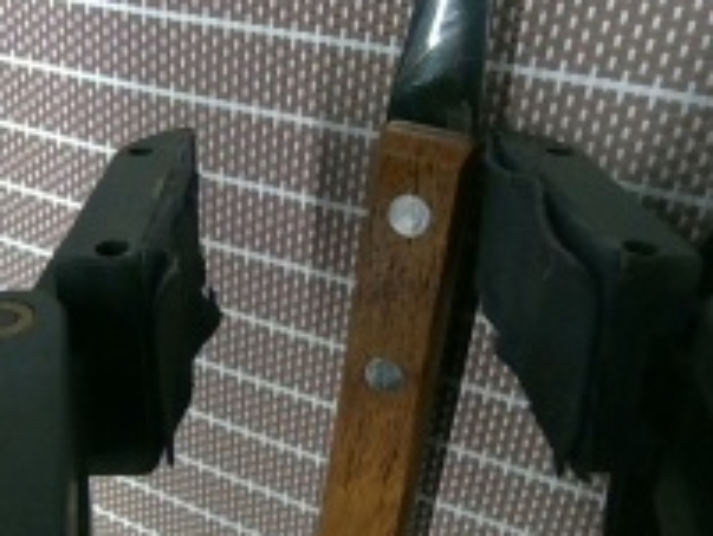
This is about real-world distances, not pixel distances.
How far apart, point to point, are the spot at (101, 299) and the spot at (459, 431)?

That's roughly 74 mm.

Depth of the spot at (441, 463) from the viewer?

Approximately 135 mm.

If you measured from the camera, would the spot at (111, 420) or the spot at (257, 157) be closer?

Looks like the spot at (111, 420).

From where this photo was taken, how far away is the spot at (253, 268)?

Close to 134 mm.

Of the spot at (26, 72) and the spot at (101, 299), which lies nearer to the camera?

The spot at (101, 299) is closer to the camera.

